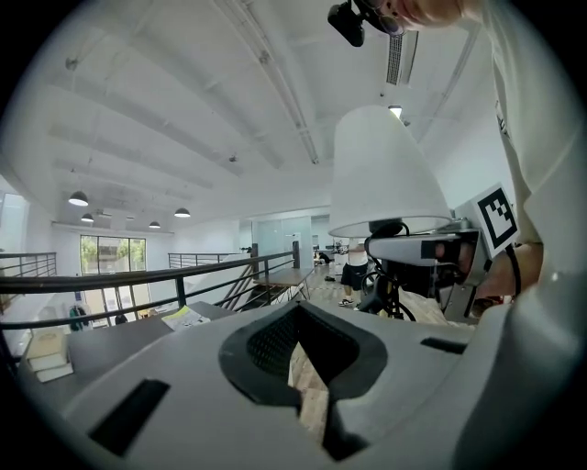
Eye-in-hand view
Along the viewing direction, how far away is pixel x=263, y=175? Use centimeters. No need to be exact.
441 centimeters.
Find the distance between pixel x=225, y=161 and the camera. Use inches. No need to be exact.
142 inches.
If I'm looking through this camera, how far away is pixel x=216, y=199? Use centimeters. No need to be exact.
506 centimeters.
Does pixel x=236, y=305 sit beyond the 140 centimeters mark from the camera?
Yes.
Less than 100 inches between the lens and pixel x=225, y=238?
No.
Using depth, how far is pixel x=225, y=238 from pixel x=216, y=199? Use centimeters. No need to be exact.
160 centimeters.
